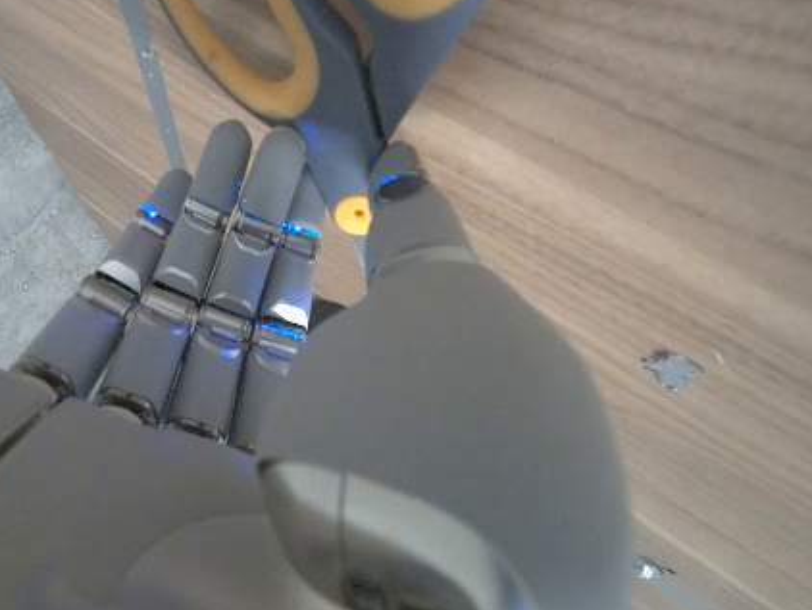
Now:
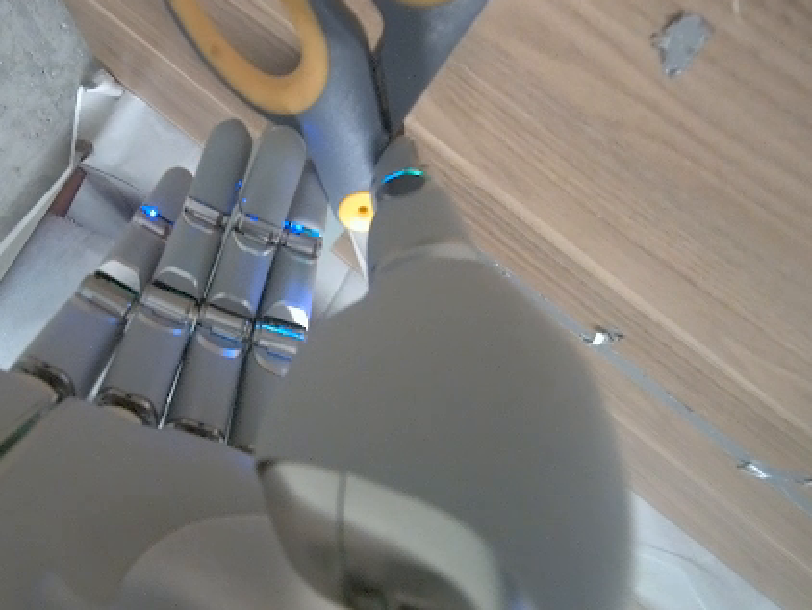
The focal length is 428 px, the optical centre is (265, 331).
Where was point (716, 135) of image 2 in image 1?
[730, 441]
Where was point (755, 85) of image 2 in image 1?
[759, 415]
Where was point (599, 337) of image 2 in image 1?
[646, 568]
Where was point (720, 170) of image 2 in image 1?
[743, 466]
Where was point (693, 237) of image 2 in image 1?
[730, 510]
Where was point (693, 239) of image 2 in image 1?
[730, 511]
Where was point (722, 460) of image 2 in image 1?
out of view
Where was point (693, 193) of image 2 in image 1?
[719, 477]
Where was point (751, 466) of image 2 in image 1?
out of view
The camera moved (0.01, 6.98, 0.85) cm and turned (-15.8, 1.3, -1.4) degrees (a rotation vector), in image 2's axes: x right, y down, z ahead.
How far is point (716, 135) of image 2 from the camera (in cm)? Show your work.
Match in image 1: (730, 441)
Lens distortion: small, but non-square pixels can throw off triangulation
Depth ~ 17.4 cm
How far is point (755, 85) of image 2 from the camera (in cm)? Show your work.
Match in image 1: (759, 415)
Lens distortion: small, but non-square pixels can throw off triangulation
Depth ~ 15.4 cm
